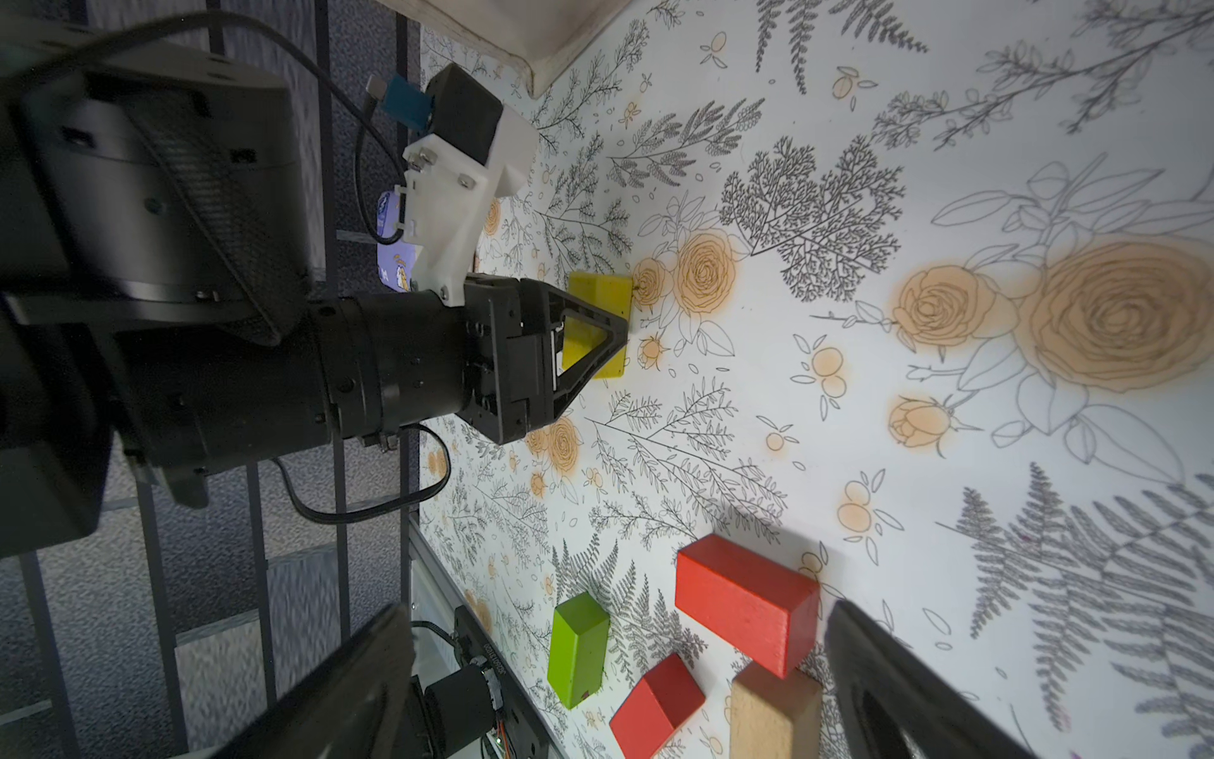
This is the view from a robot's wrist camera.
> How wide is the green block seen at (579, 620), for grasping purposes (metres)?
I'd put it at 0.040 m.
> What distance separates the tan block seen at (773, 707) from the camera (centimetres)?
18.0 cm or so.
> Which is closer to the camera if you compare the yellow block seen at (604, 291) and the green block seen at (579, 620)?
The yellow block is closest.
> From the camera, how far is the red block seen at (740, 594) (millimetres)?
That's 187 mm.
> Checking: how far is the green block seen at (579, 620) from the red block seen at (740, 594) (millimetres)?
approx 154 mm
